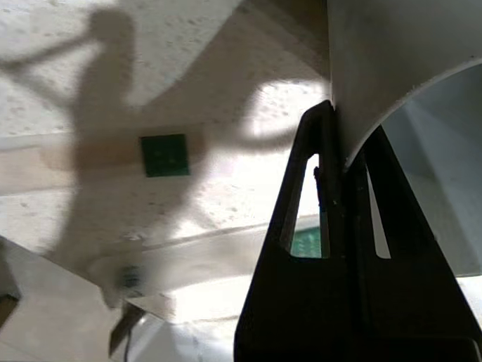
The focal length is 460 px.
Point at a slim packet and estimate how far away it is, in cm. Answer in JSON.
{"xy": [164, 155], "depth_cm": 29.3}
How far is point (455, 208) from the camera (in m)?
0.158
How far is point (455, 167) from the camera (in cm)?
16.8
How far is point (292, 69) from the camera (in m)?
0.285
